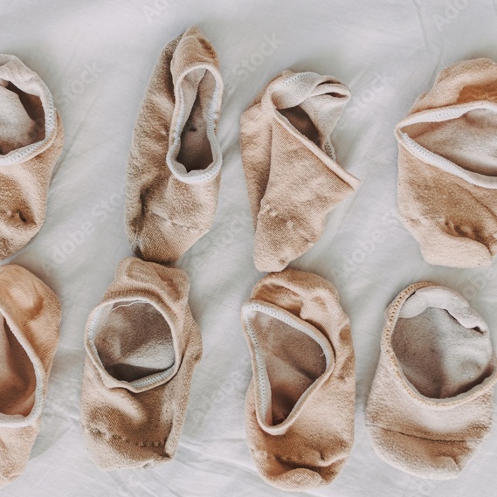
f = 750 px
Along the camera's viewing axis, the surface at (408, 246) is 23.8 in out.
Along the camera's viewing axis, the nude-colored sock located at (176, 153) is 21.9 in out.
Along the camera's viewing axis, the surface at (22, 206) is 22.7 in out.
